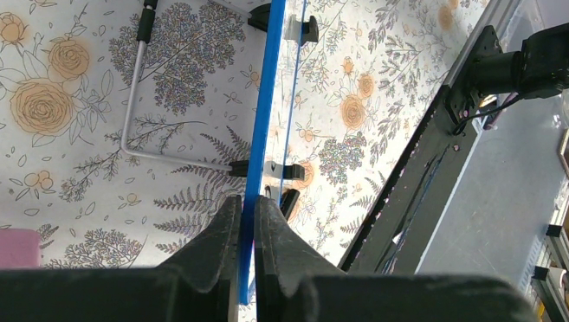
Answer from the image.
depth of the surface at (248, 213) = 11.9 cm.
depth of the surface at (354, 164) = 46.1 cm.
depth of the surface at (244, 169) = 35.0 cm.
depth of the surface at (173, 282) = 3.4 cm.
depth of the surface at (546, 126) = 85.6 cm.
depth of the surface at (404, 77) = 52.1 cm.
